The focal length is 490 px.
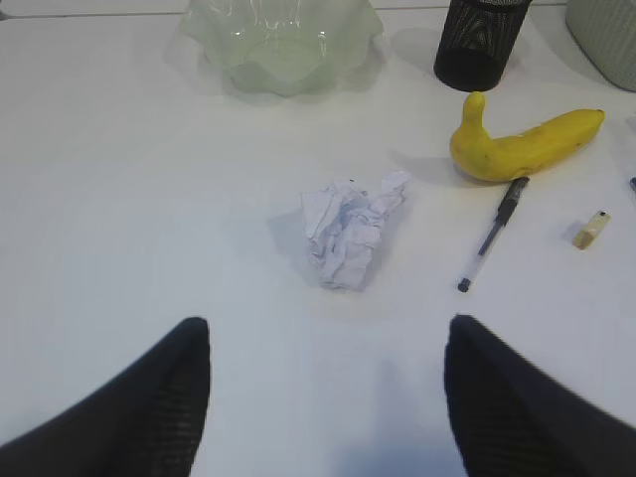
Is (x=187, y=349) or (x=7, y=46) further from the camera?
(x=7, y=46)

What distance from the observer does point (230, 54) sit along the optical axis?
579mm

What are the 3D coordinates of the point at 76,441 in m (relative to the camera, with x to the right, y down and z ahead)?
(-0.034, 0.031, 0.069)

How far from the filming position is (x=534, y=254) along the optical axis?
426 millimetres

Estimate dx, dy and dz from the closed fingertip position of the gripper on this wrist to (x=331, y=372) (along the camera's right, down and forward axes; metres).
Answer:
(0.007, 0.076, 0.232)

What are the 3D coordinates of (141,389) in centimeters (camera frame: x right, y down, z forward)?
(-3.1, 2.9, 8.5)

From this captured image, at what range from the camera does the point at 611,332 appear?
38.3 cm

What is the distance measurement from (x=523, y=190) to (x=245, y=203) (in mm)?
265

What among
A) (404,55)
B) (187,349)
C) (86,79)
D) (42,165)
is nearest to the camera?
(187,349)

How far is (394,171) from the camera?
1.580ft

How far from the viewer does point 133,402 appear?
81 mm

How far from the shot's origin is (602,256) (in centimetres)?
42.9

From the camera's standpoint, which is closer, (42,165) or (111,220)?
(111,220)

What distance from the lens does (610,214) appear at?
46.0 cm

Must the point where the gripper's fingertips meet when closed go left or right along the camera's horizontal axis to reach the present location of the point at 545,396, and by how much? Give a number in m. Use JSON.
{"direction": "right", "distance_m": 0.036}

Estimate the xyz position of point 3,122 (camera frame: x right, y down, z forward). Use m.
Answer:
(-0.317, -0.100, 0.497)

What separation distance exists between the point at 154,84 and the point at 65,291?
265 millimetres

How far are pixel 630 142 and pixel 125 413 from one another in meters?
0.588

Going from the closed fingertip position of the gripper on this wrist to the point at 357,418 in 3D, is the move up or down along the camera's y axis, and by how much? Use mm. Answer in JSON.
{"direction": "down", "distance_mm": 102}

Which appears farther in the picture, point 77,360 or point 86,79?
point 86,79

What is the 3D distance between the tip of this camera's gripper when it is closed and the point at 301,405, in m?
0.236

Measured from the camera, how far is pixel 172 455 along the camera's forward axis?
9.5 centimetres

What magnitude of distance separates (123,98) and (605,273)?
498 mm

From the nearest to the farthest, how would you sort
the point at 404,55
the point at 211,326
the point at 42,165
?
the point at 211,326, the point at 42,165, the point at 404,55

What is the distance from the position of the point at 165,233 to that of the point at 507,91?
0.414 metres

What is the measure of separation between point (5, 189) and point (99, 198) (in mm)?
85

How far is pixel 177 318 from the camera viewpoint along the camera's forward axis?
373 mm
